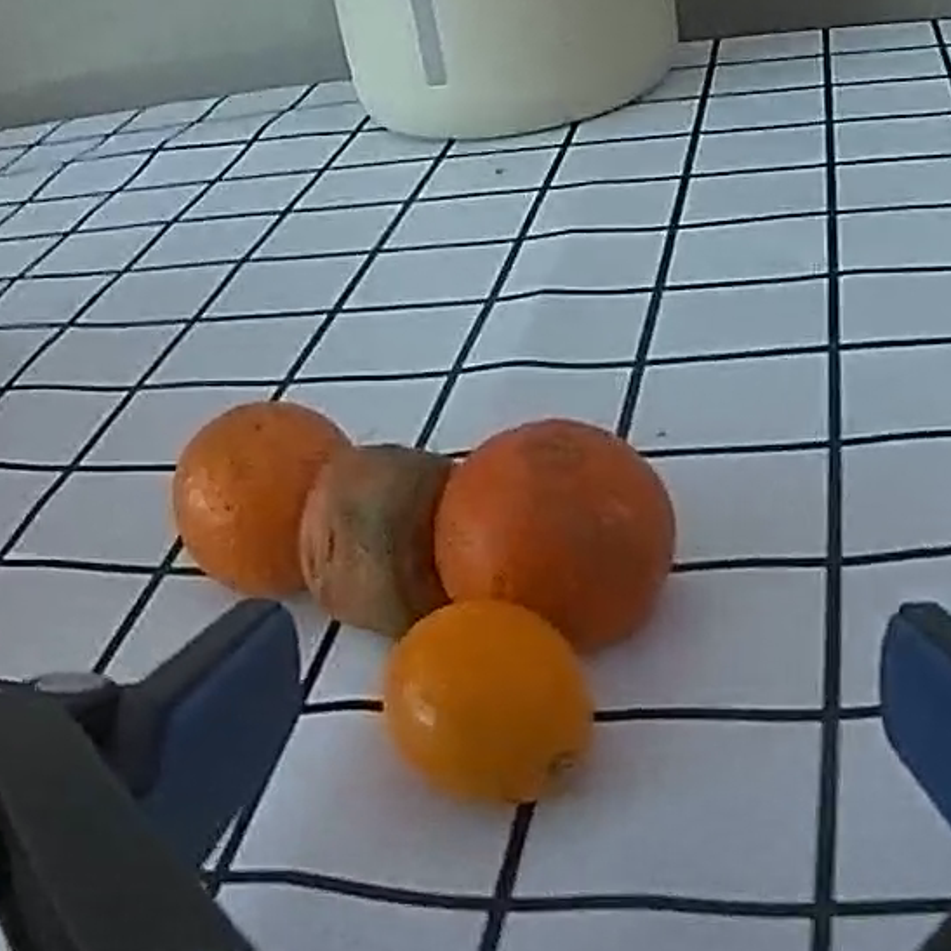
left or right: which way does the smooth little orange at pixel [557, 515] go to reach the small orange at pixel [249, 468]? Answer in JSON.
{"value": "left"}

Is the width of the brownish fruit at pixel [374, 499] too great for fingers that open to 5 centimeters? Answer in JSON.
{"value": false}

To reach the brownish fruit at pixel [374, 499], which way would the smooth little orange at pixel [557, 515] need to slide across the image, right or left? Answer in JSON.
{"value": "left"}

